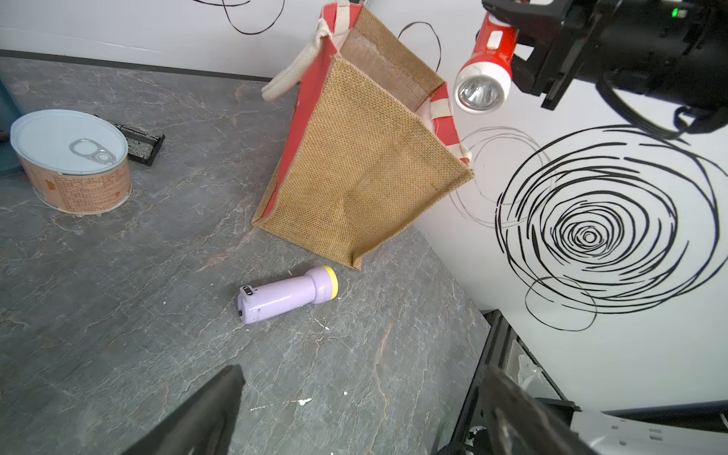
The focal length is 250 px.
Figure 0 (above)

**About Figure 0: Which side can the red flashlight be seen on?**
Right.

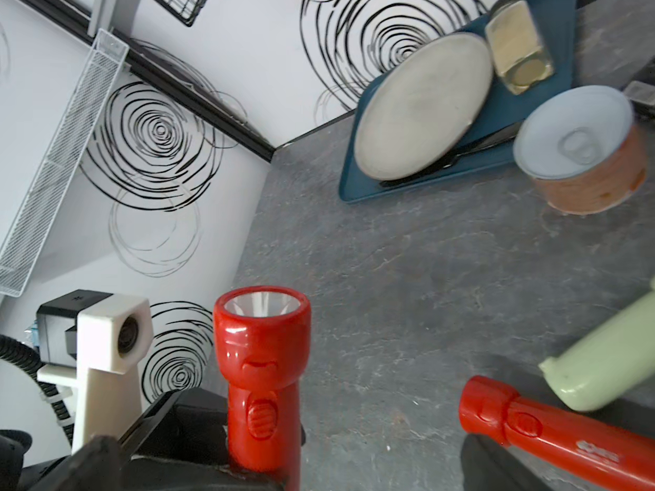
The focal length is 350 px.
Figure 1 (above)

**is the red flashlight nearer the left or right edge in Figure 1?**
Right.

